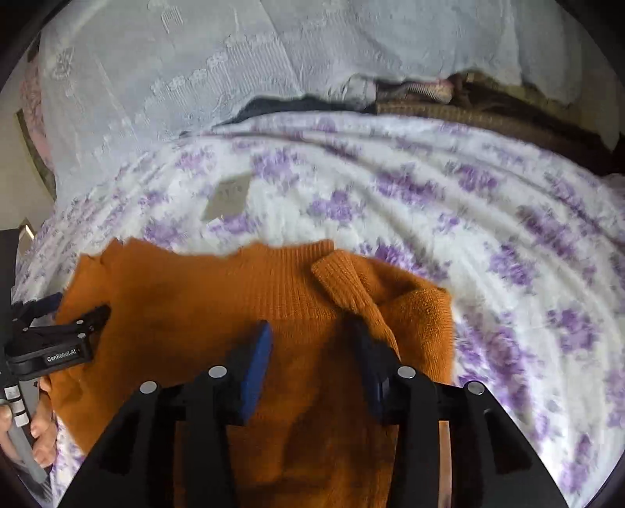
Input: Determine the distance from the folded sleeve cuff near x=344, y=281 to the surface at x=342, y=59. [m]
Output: 0.457
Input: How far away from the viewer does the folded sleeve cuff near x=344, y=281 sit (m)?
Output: 0.126
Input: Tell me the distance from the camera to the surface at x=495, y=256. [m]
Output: 0.149
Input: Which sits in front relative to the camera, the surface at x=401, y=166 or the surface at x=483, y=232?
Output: surface at x=483, y=232
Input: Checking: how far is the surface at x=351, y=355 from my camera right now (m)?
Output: 0.109
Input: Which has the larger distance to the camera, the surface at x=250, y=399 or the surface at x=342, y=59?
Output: surface at x=342, y=59
